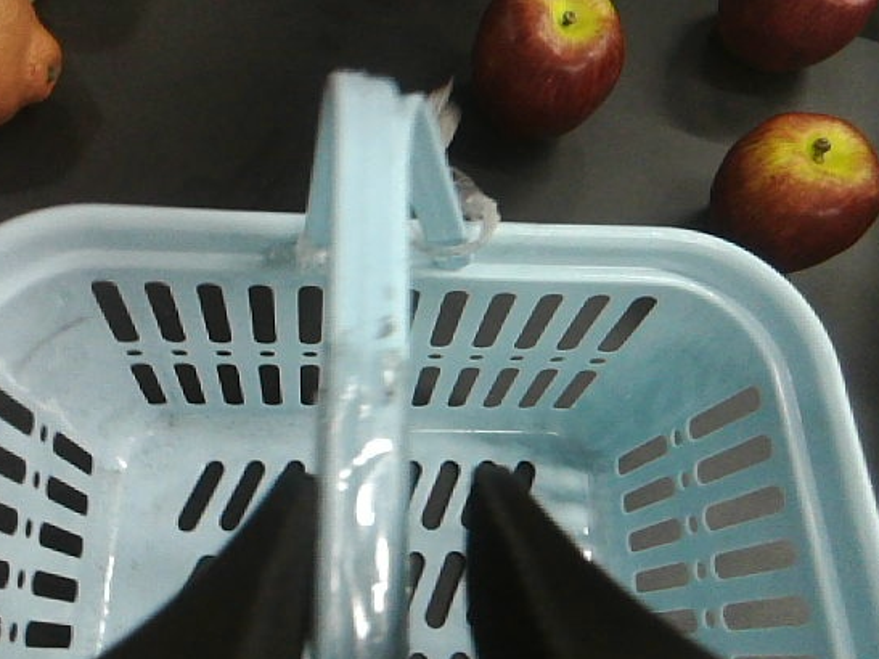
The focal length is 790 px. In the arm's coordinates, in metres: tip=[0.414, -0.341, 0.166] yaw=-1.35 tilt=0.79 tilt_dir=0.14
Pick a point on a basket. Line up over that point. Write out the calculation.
Basket: pixel (119, 367)
Where the gripper would land: (400, 529)
Error right in the picture ≈ -0.088 m
Error up in the picture ≈ 0.086 m
Picture right, in the arm's axes = (cos(yaw), sin(yaw)) = (cos(-1.35), sin(-1.35)) = (0.219, -0.976)
Picture up, in the arm's axes = (-sin(yaw), cos(yaw)) = (0.976, 0.219)
Move = error right × picture right + error up × picture up = -0.088 × (0.219, -0.976) + 0.086 × (0.976, 0.219) = (0.065, 0.105) m
Target = tip + move = (0.414, -0.341) + (0.065, 0.105) = (0.479, -0.236) m
Length of the move = √(0.065² + 0.105²) = 0.123 m
Lined up before the move (within 0.02 m)? 0.123 ≥ 0.02, so no
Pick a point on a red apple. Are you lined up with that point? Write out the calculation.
Red apple: pixel (784, 21)
Where the gripper would land: (400, 529)
Error right in the picture ≈ 0.227 m
Error up in the picture ≈ 0.306 m
Picture right, in the arm's axes = (cos(yaw), sin(yaw)) = (cos(-1.35), sin(-1.35)) = (0.219, -0.976)
Picture up, in the arm's axes = (-sin(yaw), cos(yaw)) = (0.976, 0.219)
Move = error right × picture right + error up × picture up = 0.227 × (0.219, -0.976) + 0.306 × (0.976, 0.219) = (0.348, -0.155) m
Target = tip + move = (0.414, -0.341) + (0.348, -0.155) = (0.762, -0.496) m
Length of the move = √(0.348² + (-0.155)²) = 0.381 m
Lined up (within 0.02 m)? 0.381 ≥ 0.02, so no
